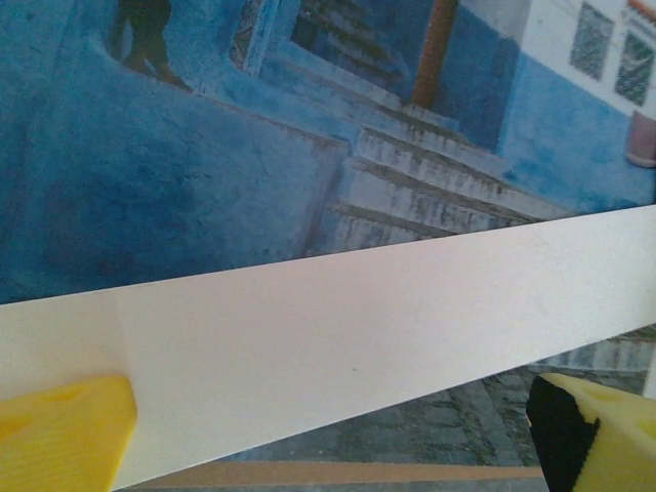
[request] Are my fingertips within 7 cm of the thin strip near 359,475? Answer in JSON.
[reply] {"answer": true}
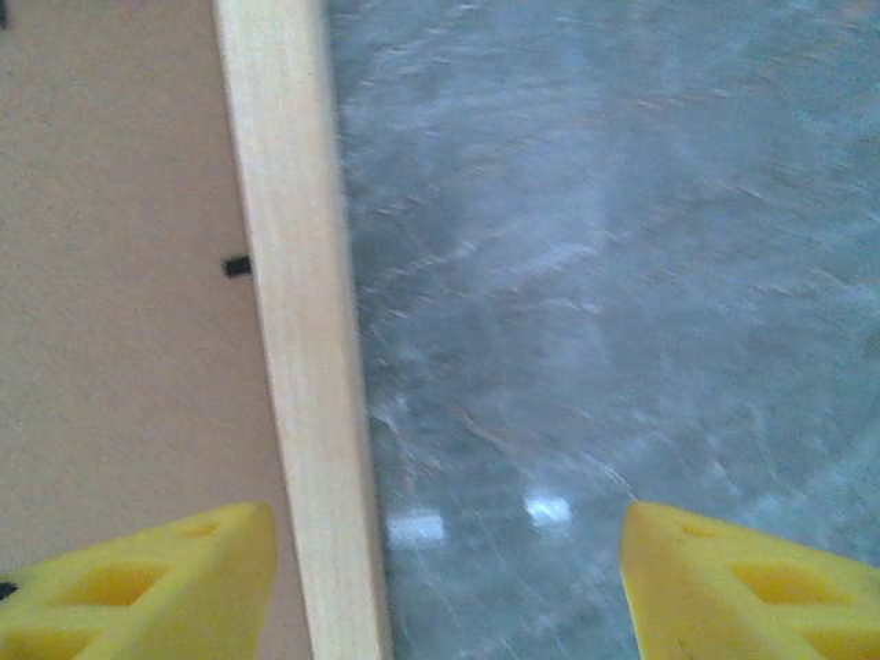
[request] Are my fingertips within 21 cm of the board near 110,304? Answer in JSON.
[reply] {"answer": true}
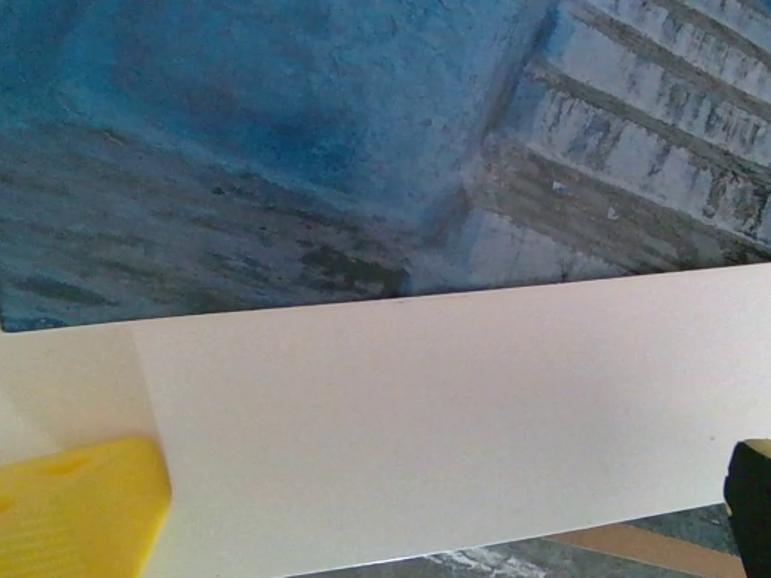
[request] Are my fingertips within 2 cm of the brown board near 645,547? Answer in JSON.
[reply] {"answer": false}
